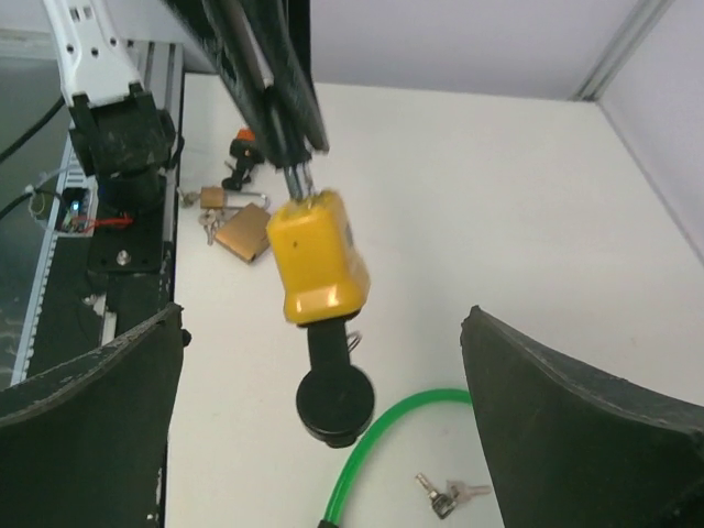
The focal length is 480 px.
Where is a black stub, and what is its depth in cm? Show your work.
Pixel: (337, 389)
Opposite edges: (329, 367), (343, 447)
Size in pixels = sqrt((343 - 329)**2 + (447 - 367)**2) = 81 px
Physical size ~ 2.2 cm
Distance from the camera = focal length * physical size / size in pixels = 480 * 2.2 / 81 = 13.0 cm
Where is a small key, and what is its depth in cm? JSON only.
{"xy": [463, 492], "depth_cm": 42.7}
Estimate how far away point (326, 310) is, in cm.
14.8
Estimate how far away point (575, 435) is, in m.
0.08
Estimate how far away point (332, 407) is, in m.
0.13
